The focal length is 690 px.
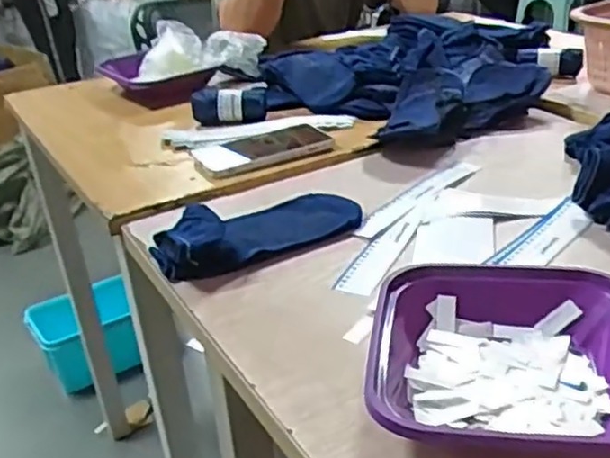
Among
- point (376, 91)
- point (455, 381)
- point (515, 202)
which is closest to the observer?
point (455, 381)

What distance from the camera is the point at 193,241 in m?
0.600

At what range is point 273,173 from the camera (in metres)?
0.811

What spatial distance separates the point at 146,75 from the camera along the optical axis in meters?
1.164

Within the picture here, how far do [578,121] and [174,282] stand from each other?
61.1cm

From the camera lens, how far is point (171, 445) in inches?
35.99

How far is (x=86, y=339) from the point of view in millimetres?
1471

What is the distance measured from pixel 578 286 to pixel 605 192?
17.5cm

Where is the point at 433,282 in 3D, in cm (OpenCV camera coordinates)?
(9.8, 4.1, 52.2)

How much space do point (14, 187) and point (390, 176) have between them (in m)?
1.983

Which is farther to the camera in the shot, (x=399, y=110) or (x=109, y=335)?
(x=109, y=335)

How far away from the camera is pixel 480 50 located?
3.535 ft

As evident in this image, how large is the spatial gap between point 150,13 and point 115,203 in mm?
1361

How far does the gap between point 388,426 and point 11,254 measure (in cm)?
221.8

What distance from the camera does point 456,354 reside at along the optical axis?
1.603 ft

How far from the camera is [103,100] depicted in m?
1.165

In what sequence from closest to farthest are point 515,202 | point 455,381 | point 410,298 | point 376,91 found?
1. point 455,381
2. point 410,298
3. point 515,202
4. point 376,91

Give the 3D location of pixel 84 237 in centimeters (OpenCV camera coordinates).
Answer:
(-44.0, 1.8, 139.8)

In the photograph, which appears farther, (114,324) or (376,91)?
(114,324)

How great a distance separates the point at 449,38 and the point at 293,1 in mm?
486

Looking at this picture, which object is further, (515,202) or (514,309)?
(515,202)

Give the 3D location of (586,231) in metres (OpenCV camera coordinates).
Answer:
(0.267, 0.003, 0.643)

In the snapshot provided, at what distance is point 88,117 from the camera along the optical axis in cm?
115.3
